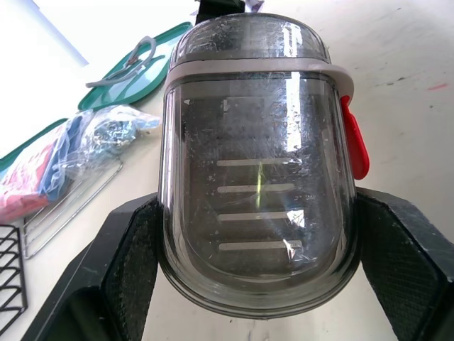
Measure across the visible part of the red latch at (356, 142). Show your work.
True span ≈ 3.1 cm
Edge pixels: (347, 97), (363, 177)
Span in pixels = √((363 - 347)² + (177 - 97)²) = 82 px
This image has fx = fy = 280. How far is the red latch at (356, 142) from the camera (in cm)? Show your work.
Depth = focal length × true span / span in pixels = 280 × 3.1 / 82 = 10.6 cm
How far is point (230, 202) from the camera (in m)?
0.08
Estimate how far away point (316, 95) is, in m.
0.09
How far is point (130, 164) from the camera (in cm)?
34.2
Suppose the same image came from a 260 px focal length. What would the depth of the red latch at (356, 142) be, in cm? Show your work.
Depth = focal length × true span / span in pixels = 260 × 3.1 / 82 = 9.8 cm
